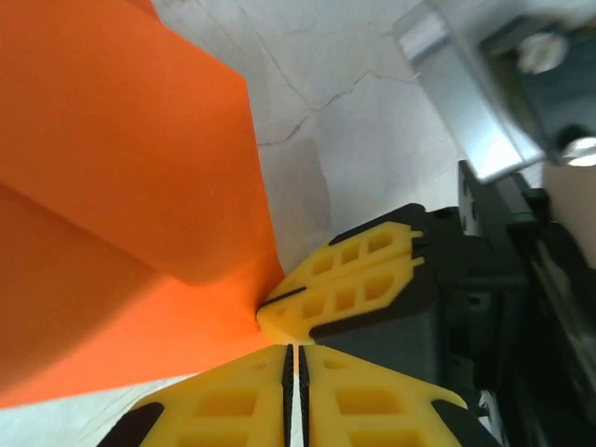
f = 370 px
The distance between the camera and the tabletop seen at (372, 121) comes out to 0.160 metres.
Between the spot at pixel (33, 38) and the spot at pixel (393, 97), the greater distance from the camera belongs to the spot at pixel (393, 97).
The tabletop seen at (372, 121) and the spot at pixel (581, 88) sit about 0.101 metres from each other.
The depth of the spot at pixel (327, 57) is 0.132 metres.
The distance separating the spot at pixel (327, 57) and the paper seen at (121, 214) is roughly 0.090 metres.
